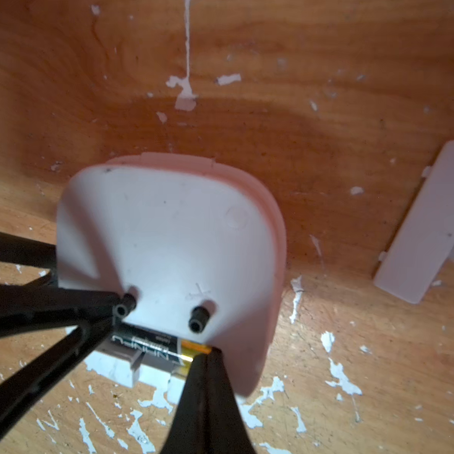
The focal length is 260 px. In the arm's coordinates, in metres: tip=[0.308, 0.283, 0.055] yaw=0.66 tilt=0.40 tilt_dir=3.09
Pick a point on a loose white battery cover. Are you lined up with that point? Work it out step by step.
Loose white battery cover: pixel (436, 221)
Going straight down, the gripper lands at: (234, 311)
Error right in the image ~ 0.079 m
Error up in the image ~ 0.050 m
Image right, in the arm's axes = (cos(yaw), sin(yaw)) = (cos(0.66), sin(0.66)) = (0.790, 0.613)
Image up, in the arm's axes = (-sin(yaw), cos(yaw)) = (-0.613, 0.790)
Move = error right * image right + error up * image up = 0.079 * (0.790, 0.613) + 0.050 * (-0.613, 0.790) = (0.032, 0.088) m
Target = tip + move = (0.308, 0.283) + (0.032, 0.088) = (0.340, 0.371) m
Length of the move = sqrt(0.032**2 + 0.088**2) = 0.094 m
Lined up (within 0.02 m)? 0.094 >= 0.02, so no
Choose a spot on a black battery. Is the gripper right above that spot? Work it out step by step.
Black battery: pixel (150, 343)
Going straight down, the gripper lands at: (234, 311)
Error right in the image ~ -0.027 m
Error up in the image ~ 0.002 m
Image right, in the arm's axes = (cos(yaw), sin(yaw)) = (cos(0.66), sin(0.66)) = (0.790, 0.613)
Image up, in the arm's axes = (-sin(yaw), cos(yaw)) = (-0.613, 0.790)
Move = error right * image right + error up * image up = -0.027 * (0.790, 0.613) + 0.002 * (-0.613, 0.790) = (-0.023, -0.015) m
Target = tip + move = (0.308, 0.283) + (-0.023, -0.015) = (0.285, 0.268) m
Length of the move = sqrt((-0.023)**2 + (-0.015)**2) = 0.027 m
Lined up (within 0.02 m)? 0.027 >= 0.02, so no
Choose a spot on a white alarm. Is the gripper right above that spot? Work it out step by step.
White alarm: pixel (170, 236)
Going straight down, the gripper lands at: (234, 311)
Error right in the image ~ -0.016 m
Error up in the image ~ 0.046 m
Image right, in the arm's axes = (cos(yaw), sin(yaw)) = (cos(0.66), sin(0.66)) = (0.790, 0.613)
Image up, in the arm's axes = (-sin(yaw), cos(yaw)) = (-0.613, 0.790)
Move = error right * image right + error up * image up = -0.016 * (0.790, 0.613) + 0.046 * (-0.613, 0.790) = (-0.041, 0.027) m
Target = tip + move = (0.308, 0.283) + (-0.041, 0.027) = (0.267, 0.310) m
Length of the move = sqrt((-0.041)**2 + 0.027**2) = 0.049 m
Lined up (within 0.02 m)? 0.049 >= 0.02, so no
